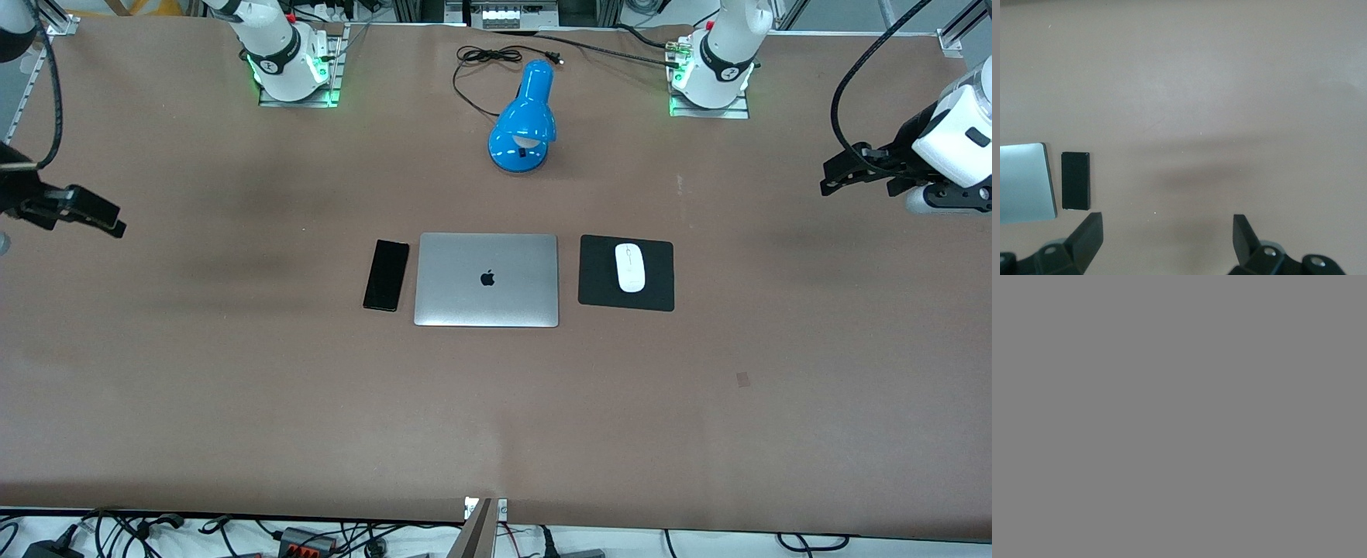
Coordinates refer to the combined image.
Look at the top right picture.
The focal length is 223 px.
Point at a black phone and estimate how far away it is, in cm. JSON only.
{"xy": [1075, 180], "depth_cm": 58.1}
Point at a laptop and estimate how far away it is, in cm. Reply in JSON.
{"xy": [1024, 183], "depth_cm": 58.1}
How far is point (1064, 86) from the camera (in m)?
0.563
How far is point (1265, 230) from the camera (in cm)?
61.3
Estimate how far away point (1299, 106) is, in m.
0.572
